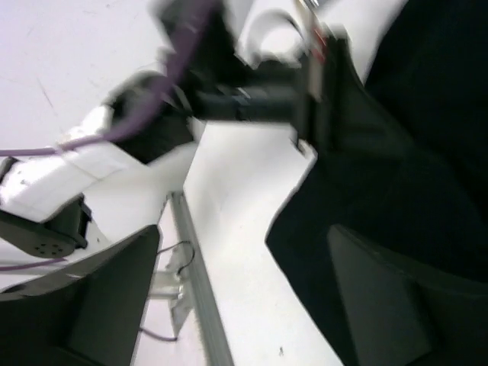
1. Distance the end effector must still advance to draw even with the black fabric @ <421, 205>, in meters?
Moving straight along its axis, the tool tip reaches the level of the black fabric @ <421, 205> after 0.068 meters.
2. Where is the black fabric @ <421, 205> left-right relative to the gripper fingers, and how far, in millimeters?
In the left-right direction, the black fabric @ <421, 205> is displaced from the claw by 146 millimeters right.
